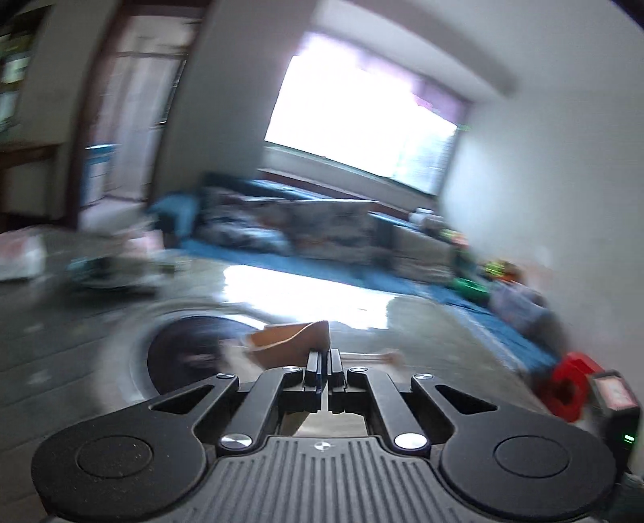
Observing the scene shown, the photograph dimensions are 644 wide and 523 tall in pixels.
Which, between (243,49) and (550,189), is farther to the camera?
(550,189)

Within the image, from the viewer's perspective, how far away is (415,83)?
2646 millimetres

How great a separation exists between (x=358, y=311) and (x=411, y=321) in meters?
0.132

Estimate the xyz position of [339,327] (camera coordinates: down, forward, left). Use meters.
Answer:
(0.076, 0.529, -0.026)

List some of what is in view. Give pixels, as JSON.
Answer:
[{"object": "garment", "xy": [290, 342]}]

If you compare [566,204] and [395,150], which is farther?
[395,150]

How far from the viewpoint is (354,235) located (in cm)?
217.2

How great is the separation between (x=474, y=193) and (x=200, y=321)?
3192 mm

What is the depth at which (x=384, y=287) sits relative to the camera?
6.085 feet

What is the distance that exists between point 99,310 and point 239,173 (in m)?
1.946

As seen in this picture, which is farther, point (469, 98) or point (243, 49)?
point (469, 98)

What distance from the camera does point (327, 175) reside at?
2.804 m

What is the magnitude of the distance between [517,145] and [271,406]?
3.222m

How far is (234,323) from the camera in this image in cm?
44.0

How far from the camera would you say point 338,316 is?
563 millimetres

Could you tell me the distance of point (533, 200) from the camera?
6.954 ft

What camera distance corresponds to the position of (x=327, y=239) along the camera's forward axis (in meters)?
2.111

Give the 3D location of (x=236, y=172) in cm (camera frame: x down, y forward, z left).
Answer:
(-82.7, 204.3, 65.9)
